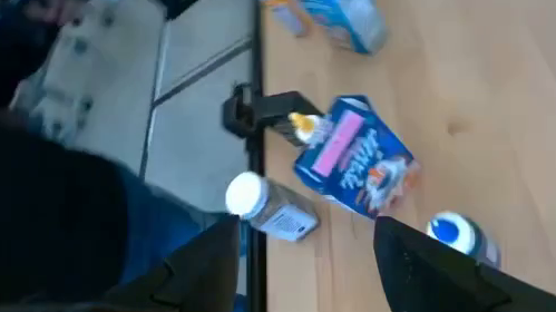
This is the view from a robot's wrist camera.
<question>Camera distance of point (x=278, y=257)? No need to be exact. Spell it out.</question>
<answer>four hundred thirty-one millimetres</answer>
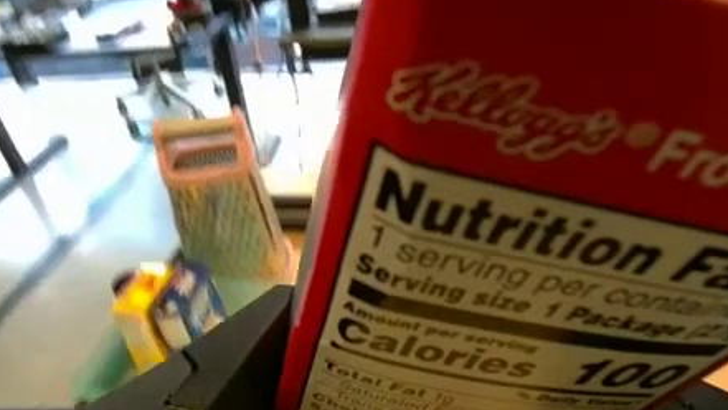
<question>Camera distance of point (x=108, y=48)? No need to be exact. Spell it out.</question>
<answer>one thousand nine hundred seventy-one millimetres</answer>
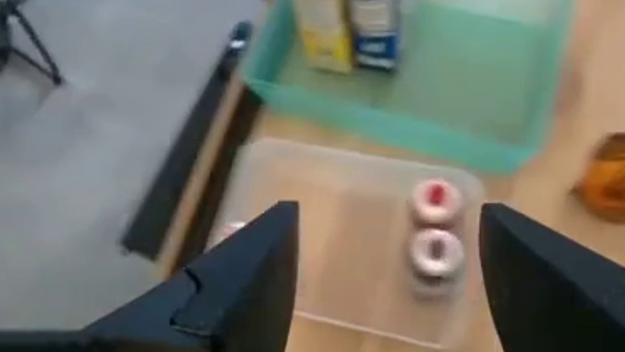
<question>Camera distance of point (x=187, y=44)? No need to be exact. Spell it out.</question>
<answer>one thousand six hundred twenty-two millimetres</answer>
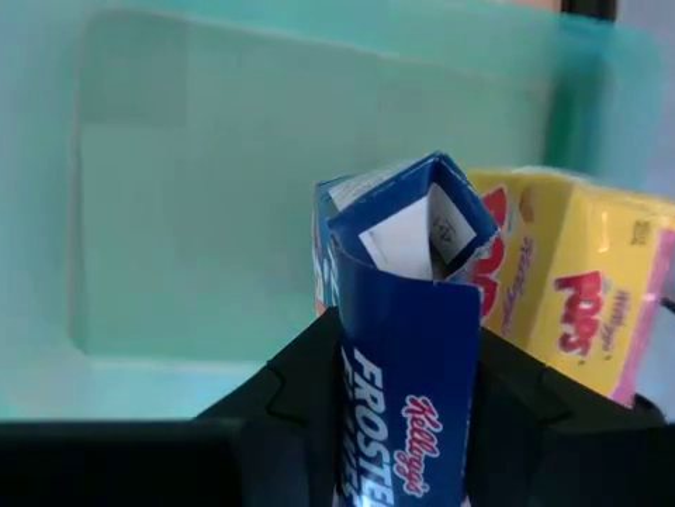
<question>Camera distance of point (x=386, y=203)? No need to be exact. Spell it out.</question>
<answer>seventy-nine millimetres</answer>
